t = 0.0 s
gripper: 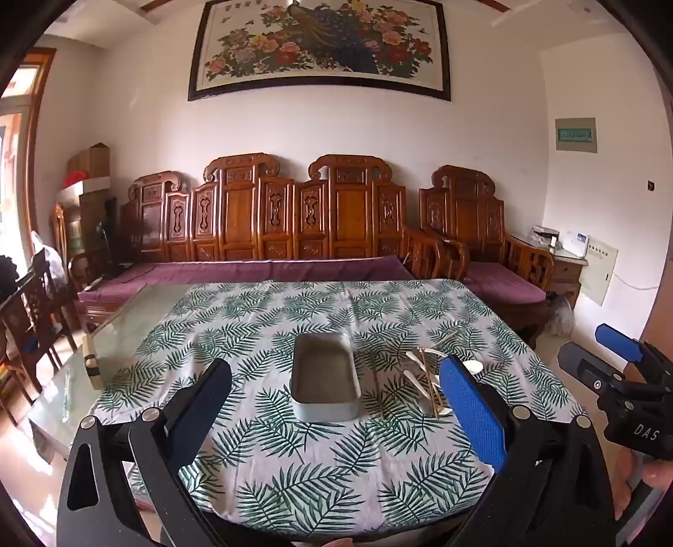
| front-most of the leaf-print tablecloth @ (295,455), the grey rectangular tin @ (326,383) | The leaf-print tablecloth. |
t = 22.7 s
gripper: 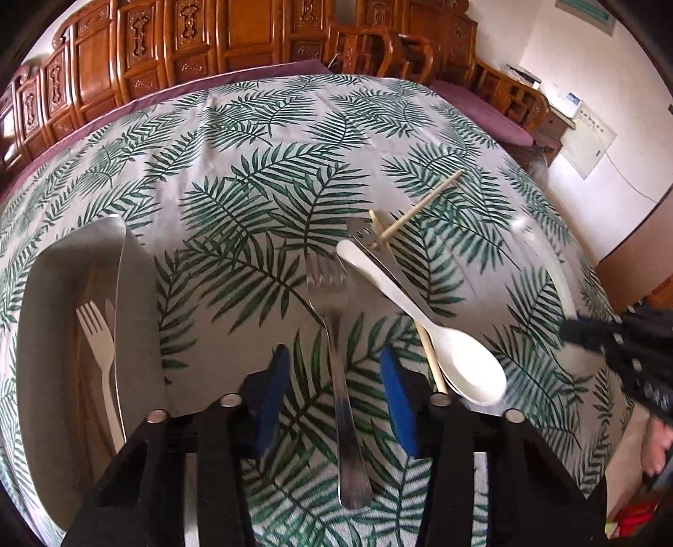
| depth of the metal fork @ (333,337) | 16.3 centimetres. |
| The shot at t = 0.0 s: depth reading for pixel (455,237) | 160.1 centimetres. |
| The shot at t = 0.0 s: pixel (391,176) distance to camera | 151.7 centimetres. |
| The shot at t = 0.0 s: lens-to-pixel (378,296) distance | 87.4 centimetres. |
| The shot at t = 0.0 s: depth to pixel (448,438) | 36.8 centimetres. |
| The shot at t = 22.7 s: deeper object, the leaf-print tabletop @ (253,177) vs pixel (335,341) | The leaf-print tabletop @ (253,177). |
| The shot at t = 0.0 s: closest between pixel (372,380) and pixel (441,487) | Pixel (441,487). |
